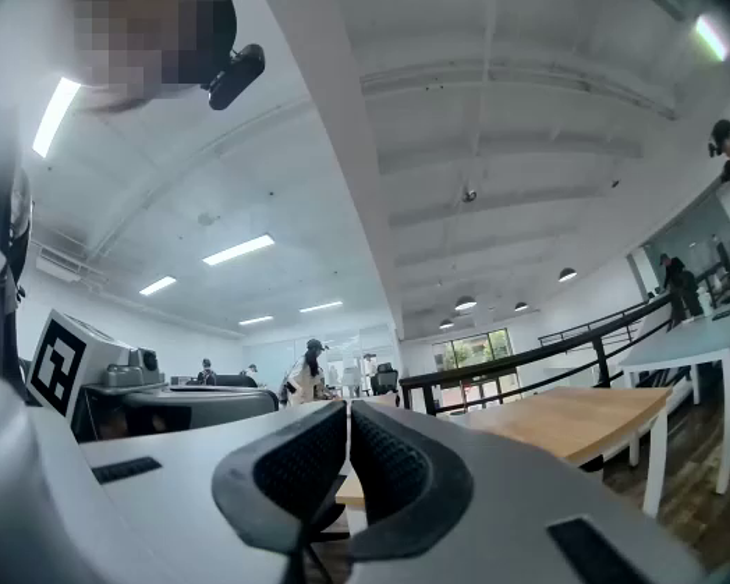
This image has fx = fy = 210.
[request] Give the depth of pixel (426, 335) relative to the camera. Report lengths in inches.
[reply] 284.5
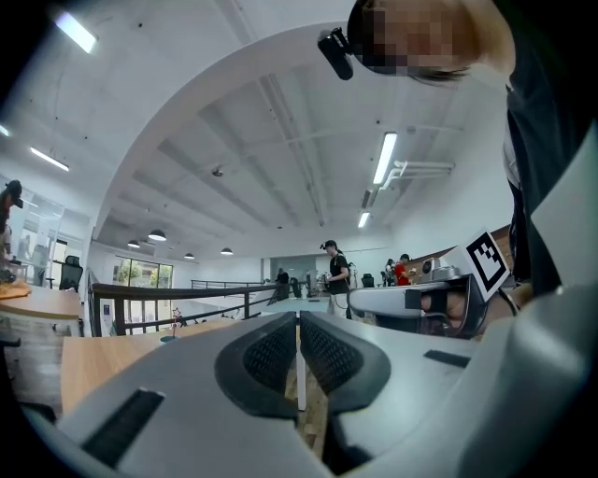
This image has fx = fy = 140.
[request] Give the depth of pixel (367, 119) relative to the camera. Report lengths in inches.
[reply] 71.2
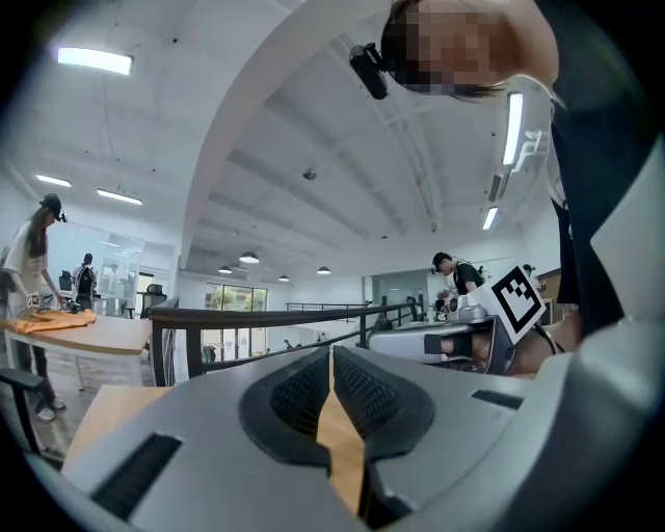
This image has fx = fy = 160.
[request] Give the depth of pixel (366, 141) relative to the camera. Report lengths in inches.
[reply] 89.0
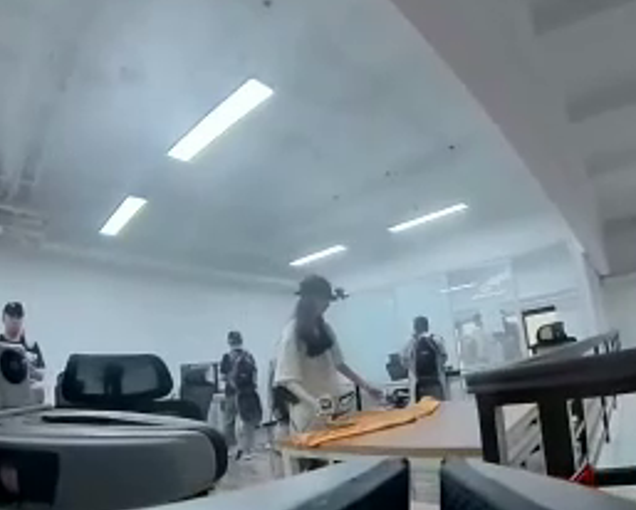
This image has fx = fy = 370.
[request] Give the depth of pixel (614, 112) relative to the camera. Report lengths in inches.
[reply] 136.5
